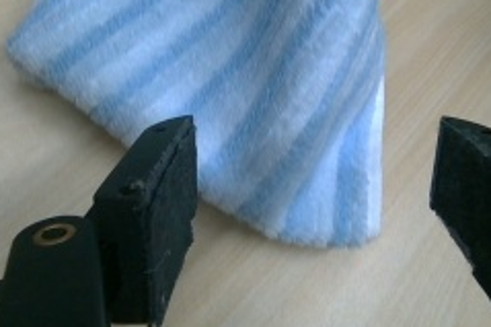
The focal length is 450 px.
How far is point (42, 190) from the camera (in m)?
0.144
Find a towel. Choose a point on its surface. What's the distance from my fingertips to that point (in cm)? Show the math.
Where the fingertips would meet: at (315, 151), depth ≈ 11.4 cm
Towel: at (202, 17), depth ≈ 15.6 cm
Ahead = object depth - fingertip depth = 15.6 - 11.4 = 4.2 cm
Right of the fingertips ≈ -3.6 cm
Down from the fingertips ≈ -4.4 cm
Straight-line distance = √(ahead² + right² + down²) = √(4.2² + (-3.6)² + (-4.4)²) = 7.1 cm
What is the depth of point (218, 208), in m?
0.162
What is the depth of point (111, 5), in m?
0.146
